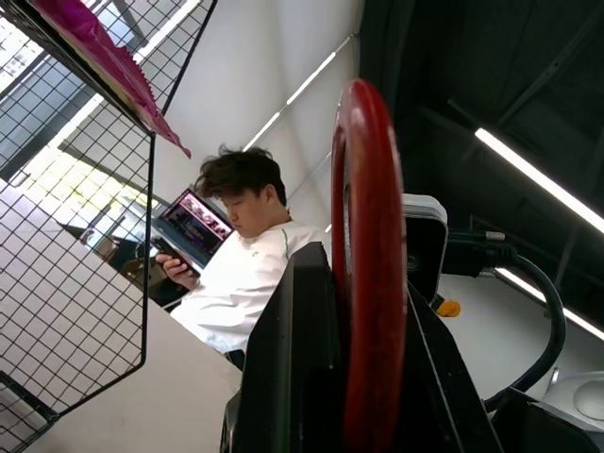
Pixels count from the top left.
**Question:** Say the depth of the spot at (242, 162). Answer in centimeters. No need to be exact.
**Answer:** 98

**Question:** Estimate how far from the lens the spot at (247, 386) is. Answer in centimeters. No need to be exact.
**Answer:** 6

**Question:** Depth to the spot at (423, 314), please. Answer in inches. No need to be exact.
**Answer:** 3

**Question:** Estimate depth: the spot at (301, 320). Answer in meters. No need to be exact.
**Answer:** 0.07

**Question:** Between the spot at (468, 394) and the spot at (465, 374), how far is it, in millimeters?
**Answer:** 4

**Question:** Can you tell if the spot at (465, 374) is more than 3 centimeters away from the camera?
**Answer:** Yes.

